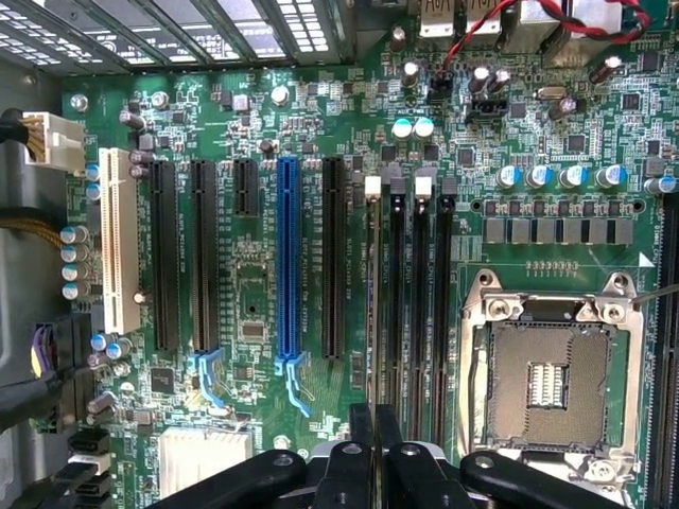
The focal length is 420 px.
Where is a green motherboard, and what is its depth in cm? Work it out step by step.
Position in the image: (439, 228)
Endpoints: (139, 269), (658, 269)
Apparent size = 658 − 139 = 519 px
Physical size ≈ 23.8 cm
Depth = focal length × physical size ÷ apparent size = 420 × 23.8 ÷ 519 = 19.3 cm
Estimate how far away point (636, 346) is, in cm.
18.0
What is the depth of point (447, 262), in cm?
18.5
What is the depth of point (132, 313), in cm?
19.9
